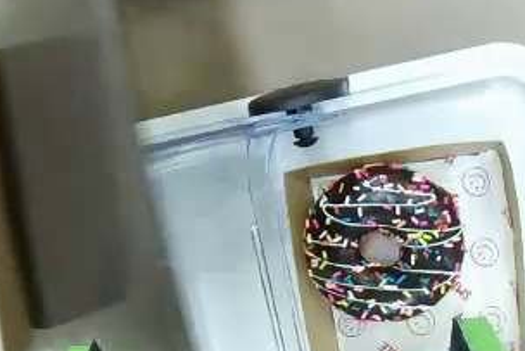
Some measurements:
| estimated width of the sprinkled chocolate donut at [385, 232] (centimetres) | 9.0 |
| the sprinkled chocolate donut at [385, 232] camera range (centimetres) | 34.6 |
